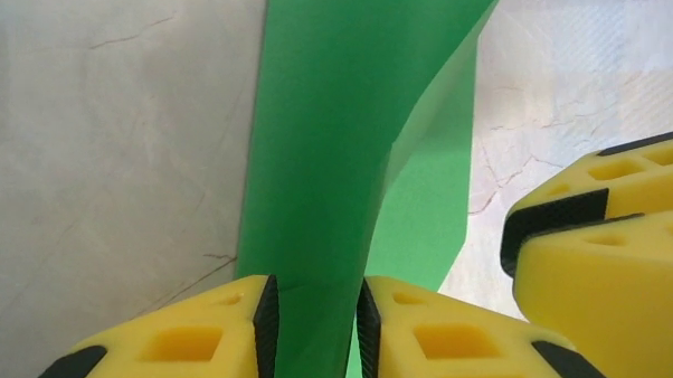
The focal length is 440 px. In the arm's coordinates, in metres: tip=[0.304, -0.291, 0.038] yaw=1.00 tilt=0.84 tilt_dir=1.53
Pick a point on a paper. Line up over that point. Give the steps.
Paper: pixel (353, 86)
Where the gripper would land: (266, 276)
Error right in the image ≈ 0.030 m
Error up in the image ≈ 0.046 m
Image right, in the arm's axes = (cos(yaw), sin(yaw)) = (cos(1.00), sin(1.00)) = (0.540, 0.841)
Image up, in the arm's axes = (-sin(yaw), cos(yaw)) = (-0.841, 0.540)
Move = error right × image right + error up × image up = 0.030 × (0.540, 0.841) + 0.046 × (-0.841, 0.540) = (-0.022, 0.050) m
Target = tip + move = (0.304, -0.291) + (-0.022, 0.050) = (0.282, -0.241) m
Distance to move = √((-0.022)² + 0.050²) = 0.055 m
Lined up already (within 0.02 m)? 0.055 ≥ 0.02, so no
